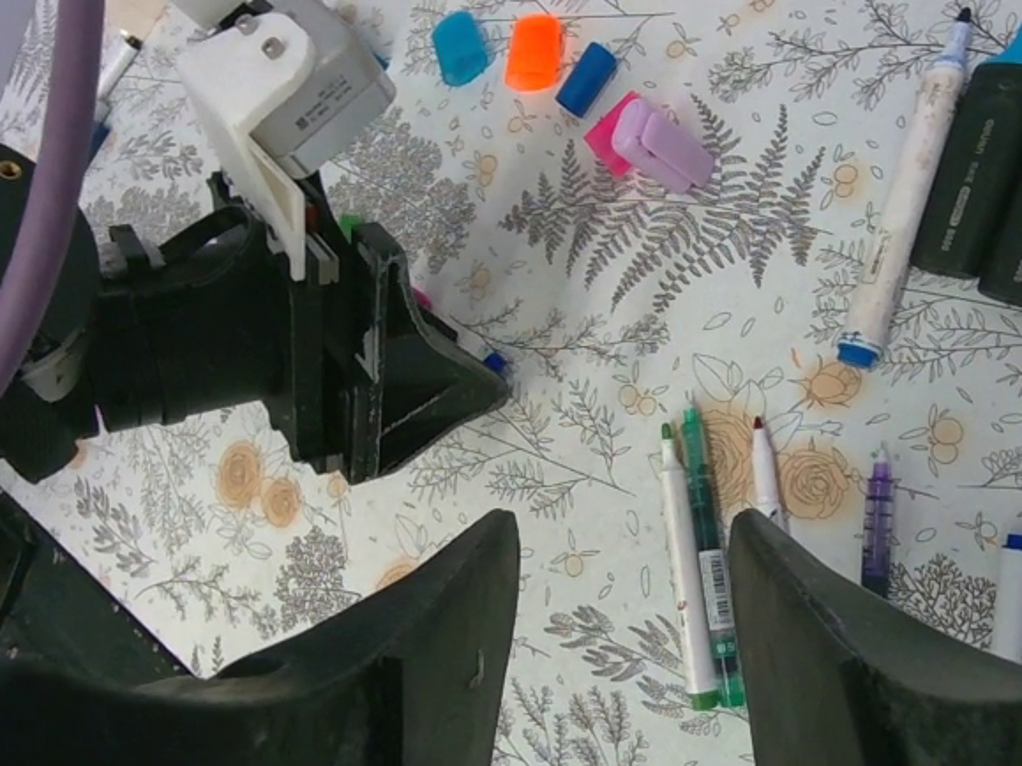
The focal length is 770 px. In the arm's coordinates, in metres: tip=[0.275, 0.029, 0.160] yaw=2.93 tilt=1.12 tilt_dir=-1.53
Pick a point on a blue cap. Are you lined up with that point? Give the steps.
Blue cap: pixel (590, 75)
Where the gripper would land if it went straight down: (814, 547)
Gap right in the picture ≈ -0.088 m
Gap up in the picture ≈ 0.216 m
Picture right, in the arm's axes = (cos(yaw), sin(yaw)) = (cos(2.93), sin(2.93)) = (-0.978, 0.210)
Picture up, in the arm's axes = (-sin(yaw), cos(yaw)) = (-0.210, -0.978)
Move = gap right × picture right + gap up × picture up = -0.088 × (-0.978, 0.210) + 0.216 × (-0.210, -0.978) = (0.041, -0.230) m
Goal = tip + move = (0.275, 0.029) + (0.041, -0.230) = (0.316, -0.201) m
Length of the move = √(0.041² + (-0.230)²) = 0.234 m
Lined up (within 0.02 m)? 0.234 ≥ 0.02, so no
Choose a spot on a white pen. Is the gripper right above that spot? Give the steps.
White pen: pixel (886, 263)
Where the gripper would land if it went straight down: (814, 547)
Gap right in the picture ≈ 0.035 m
Gap up in the picture ≈ 0.100 m
Picture right, in the arm's axes = (cos(yaw), sin(yaw)) = (cos(2.93), sin(2.93)) = (-0.978, 0.210)
Picture up, in the arm's axes = (-sin(yaw), cos(yaw)) = (-0.210, -0.978)
Move = gap right × picture right + gap up × picture up = 0.035 × (-0.978, 0.210) + 0.100 × (-0.210, -0.978) = (-0.055, -0.090) m
Goal = tip + move = (0.275, 0.029) + (-0.055, -0.090) = (0.220, -0.061) m
Length of the move = √((-0.055)² + (-0.090)²) = 0.105 m
Lined up (within 0.02 m)? 0.105 ≥ 0.02, so no
